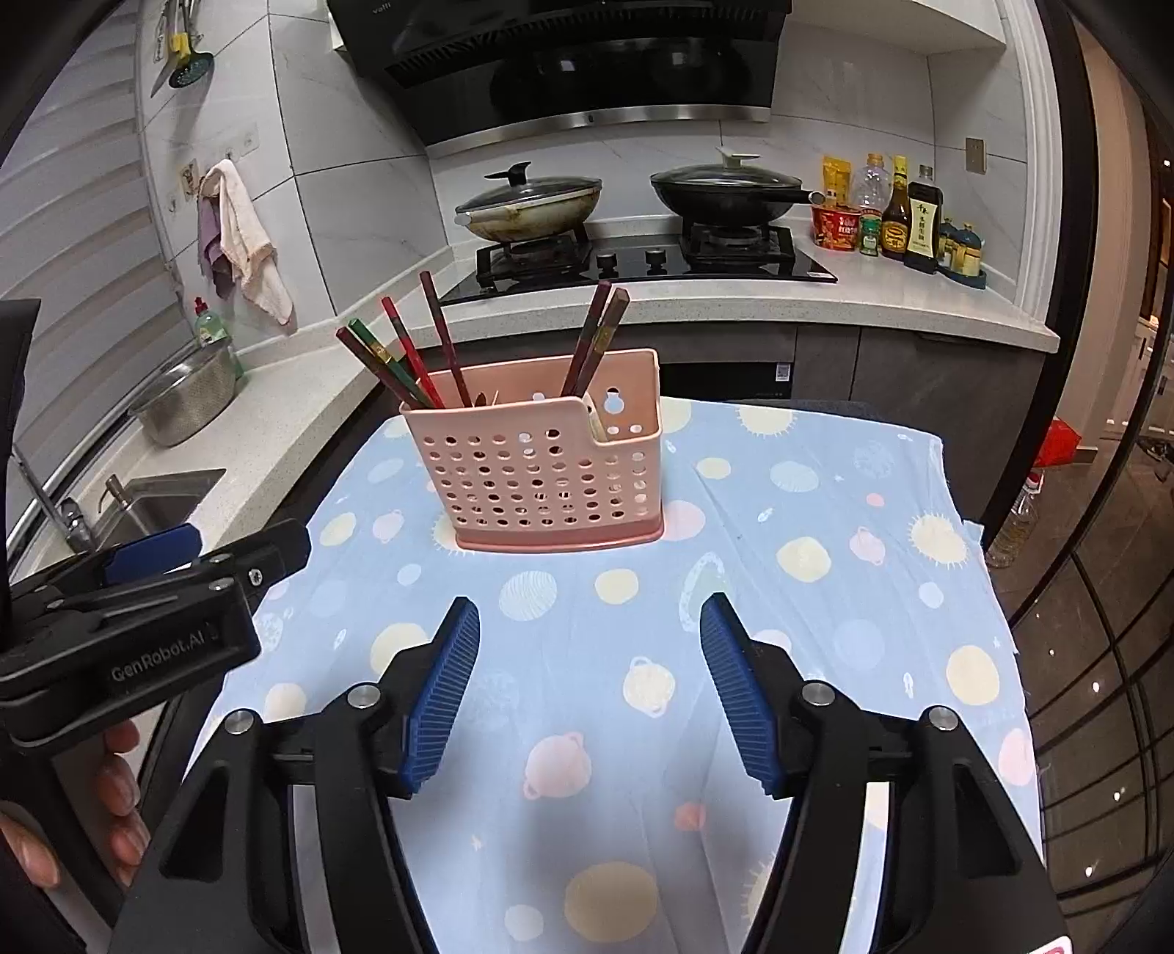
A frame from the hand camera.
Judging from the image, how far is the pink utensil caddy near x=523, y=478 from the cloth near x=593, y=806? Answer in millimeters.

Looks like 231mm.

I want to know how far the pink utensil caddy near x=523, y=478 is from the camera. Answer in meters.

The camera is 0.334m from the pink utensil caddy near x=523, y=478.

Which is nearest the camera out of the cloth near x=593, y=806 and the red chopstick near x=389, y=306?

Going with the cloth.

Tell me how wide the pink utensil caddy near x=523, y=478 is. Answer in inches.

Something like 7.0in.

